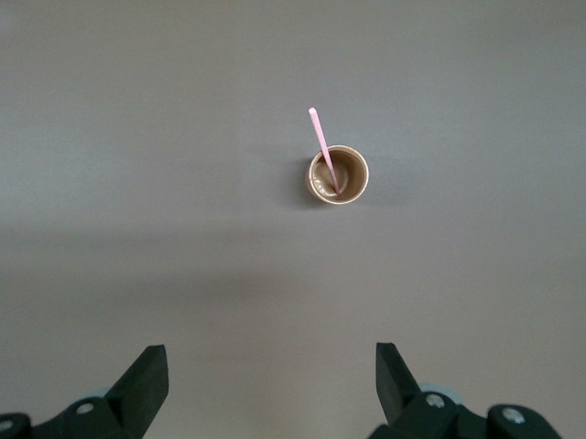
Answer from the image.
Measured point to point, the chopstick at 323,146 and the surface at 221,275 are 29.6 centimetres apart.
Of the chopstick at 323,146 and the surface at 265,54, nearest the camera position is the chopstick at 323,146.
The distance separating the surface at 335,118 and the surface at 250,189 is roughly 18.6 centimetres.
